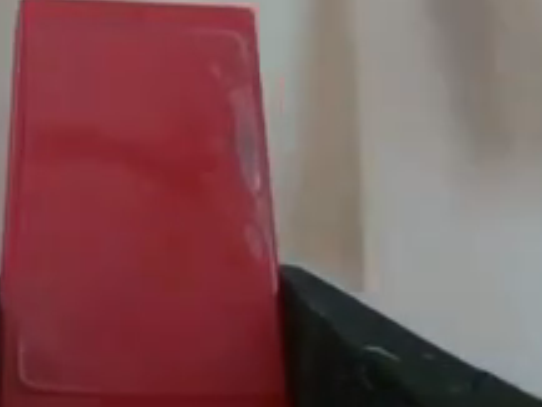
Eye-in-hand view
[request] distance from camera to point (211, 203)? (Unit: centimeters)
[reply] 10.3cm
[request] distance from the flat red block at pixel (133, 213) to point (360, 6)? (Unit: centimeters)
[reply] 9.5cm
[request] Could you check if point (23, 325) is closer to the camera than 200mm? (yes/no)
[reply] yes
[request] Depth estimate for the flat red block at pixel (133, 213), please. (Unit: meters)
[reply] 0.099m
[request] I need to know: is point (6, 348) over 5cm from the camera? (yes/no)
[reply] yes
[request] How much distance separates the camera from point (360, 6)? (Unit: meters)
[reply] 0.177m
